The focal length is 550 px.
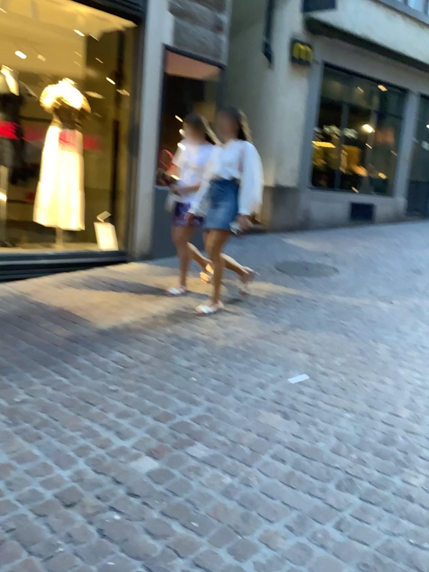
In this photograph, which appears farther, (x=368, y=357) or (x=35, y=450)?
(x=368, y=357)

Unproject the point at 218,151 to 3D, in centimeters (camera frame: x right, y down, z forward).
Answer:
(3, -106, 426)

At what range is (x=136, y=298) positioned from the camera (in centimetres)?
449

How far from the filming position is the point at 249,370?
123 inches

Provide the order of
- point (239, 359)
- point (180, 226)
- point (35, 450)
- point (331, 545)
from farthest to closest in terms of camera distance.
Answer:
point (180, 226), point (239, 359), point (35, 450), point (331, 545)

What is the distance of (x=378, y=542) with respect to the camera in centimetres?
176

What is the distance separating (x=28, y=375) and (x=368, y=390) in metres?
1.82

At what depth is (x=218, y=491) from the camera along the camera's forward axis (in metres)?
2.02

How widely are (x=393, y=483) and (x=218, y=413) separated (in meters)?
0.85

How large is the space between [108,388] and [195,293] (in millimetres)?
1904

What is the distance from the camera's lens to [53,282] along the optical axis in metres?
4.85

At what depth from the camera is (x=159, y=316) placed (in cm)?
405

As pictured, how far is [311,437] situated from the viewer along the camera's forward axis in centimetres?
241

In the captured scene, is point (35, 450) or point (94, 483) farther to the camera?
point (35, 450)

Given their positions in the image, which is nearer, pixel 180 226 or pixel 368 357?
pixel 368 357

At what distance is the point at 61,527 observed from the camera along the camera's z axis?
1824 millimetres

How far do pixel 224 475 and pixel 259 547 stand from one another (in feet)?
1.32

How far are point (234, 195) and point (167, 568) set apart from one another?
9.80ft

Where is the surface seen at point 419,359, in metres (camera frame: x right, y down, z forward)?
(1.23, 0.44, 3.28)

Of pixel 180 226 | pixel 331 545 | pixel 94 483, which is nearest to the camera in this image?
pixel 331 545

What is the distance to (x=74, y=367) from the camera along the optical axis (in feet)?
10.2

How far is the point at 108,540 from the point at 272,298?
9.85 ft

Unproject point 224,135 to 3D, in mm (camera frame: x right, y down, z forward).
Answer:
(74, -1187, 4297)
